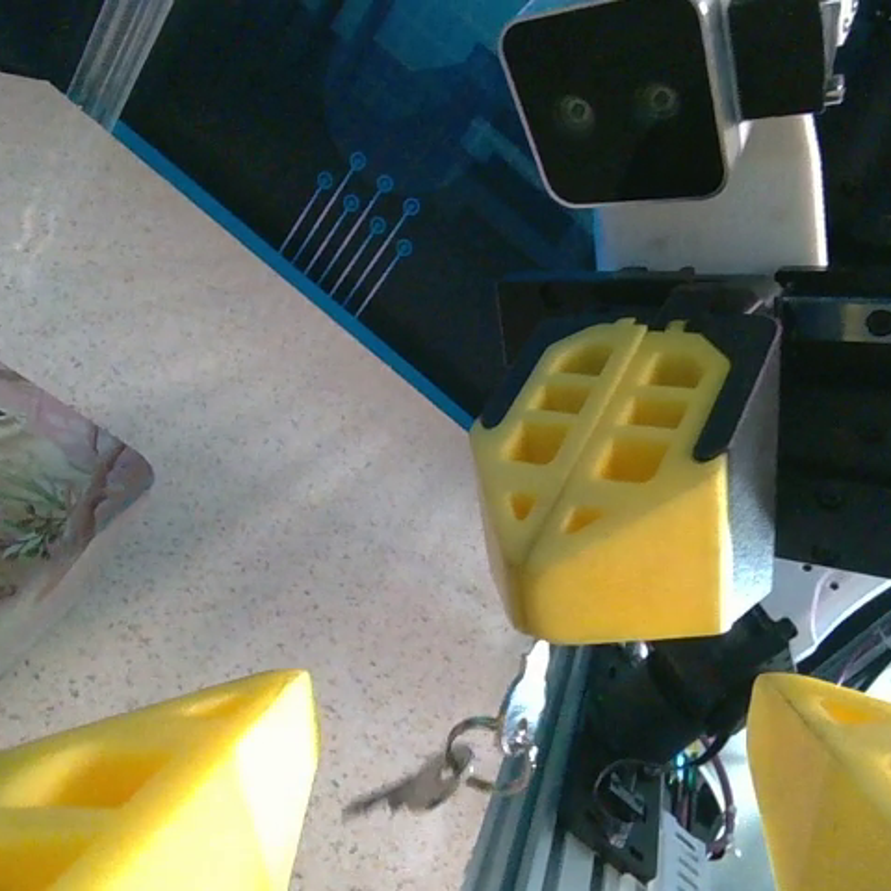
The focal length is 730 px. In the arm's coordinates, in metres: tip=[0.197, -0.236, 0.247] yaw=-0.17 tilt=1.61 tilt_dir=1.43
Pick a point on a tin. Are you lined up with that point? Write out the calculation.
Tin: at (2, 502)
Spot straight below the gripper: below the picture
Gap right in the picture ≈ -0.116 m
Gap up in the picture ≈ 0.140 m
Picture right, in the arm's axes = (cos(yaw), sin(yaw)) = (cos(-0.17), sin(-0.17)) = (0.986, -0.169)
Picture up, in the arm's axes = (-sin(yaw), cos(yaw)) = (0.169, 0.986)
Move = gap right × picture right + gap up × picture up = -0.116 × (0.986, -0.169) + 0.140 × (0.169, 0.986) = (-0.091, 0.158) m
New position = tip + move = (0.197, -0.236) + (-0.091, 0.158) = (0.106, -0.078) m
Length of the move = √((-0.091)² + 0.158²) = 0.182 m
Lined up (within 0.02 m)? 0.182 ≥ 0.02, so no
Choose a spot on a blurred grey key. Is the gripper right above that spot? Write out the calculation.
Blurred grey key: at (401, 793)
Spot straight below the gripper: below the picture
Gap right in the picture ≈ 0.093 m
Gap up in the picture ≈ 0.190 m
Picture right, in the arm's axes = (cos(yaw), sin(yaw)) = (cos(-0.17), sin(-0.17)) = (0.986, -0.169)
Picture up, in the arm's axes = (-sin(yaw), cos(yaw)) = (0.169, 0.986)
Move = gap right × picture right + gap up × picture up = 0.093 × (0.986, -0.169) + 0.190 × (0.169, 0.986) = (0.124, 0.172) m
New position = tip + move = (0.197, -0.236) + (0.124, 0.172) = (0.321, -0.064) m
Length of the move = √(0.124² + 0.172²) = 0.212 m
Lined up (within 0.02 m)? 0.212 ≥ 0.02, so no
